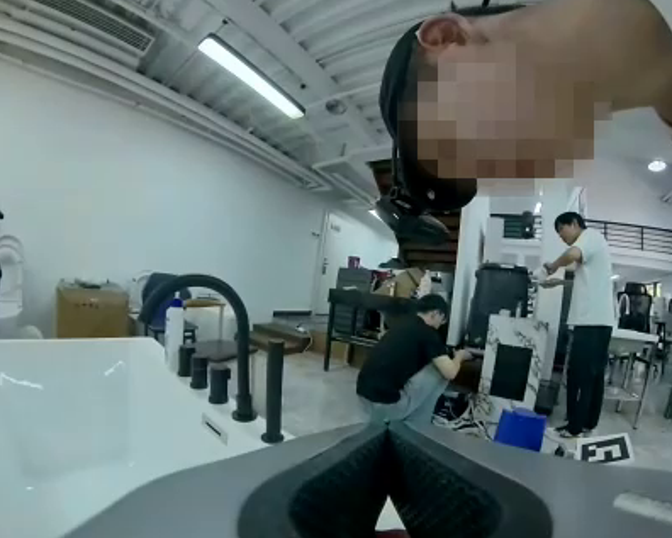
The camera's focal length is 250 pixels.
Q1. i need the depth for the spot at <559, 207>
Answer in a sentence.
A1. The distance from the camera to the spot at <559, 207> comes out to 1.87 metres.

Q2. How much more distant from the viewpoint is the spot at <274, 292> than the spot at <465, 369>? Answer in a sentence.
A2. The front-to-back separation from the spot at <465, 369> back to the spot at <274, 292> is 2.12 metres.

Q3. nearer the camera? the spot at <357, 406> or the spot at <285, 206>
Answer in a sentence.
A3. When the spot at <357, 406> and the spot at <285, 206> are compared by distance to the camera, the closer is the spot at <357, 406>.

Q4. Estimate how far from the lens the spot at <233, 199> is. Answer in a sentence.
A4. Looking through the camera, the spot at <233, 199> is about 3.54 metres away.

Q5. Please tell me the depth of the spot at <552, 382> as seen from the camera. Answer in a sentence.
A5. From the lens, the spot at <552, 382> is about 1.61 metres away.

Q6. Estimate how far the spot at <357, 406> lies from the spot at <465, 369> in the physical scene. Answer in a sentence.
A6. A string stretched from the spot at <465, 369> to the spot at <357, 406> would measure 1.13 metres.

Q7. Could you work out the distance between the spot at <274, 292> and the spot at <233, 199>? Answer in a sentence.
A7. A straight line from the spot at <274, 292> to the spot at <233, 199> would be 1.56 metres long.

